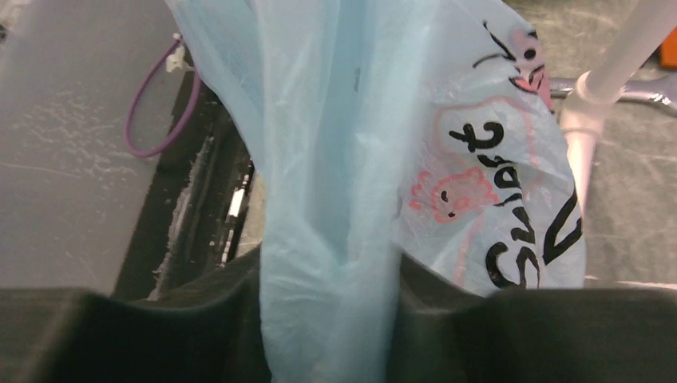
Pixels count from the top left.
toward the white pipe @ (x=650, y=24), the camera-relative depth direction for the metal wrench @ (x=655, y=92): closer
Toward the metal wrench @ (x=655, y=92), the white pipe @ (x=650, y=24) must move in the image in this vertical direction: down.
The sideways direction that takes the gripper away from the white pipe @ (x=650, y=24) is left.
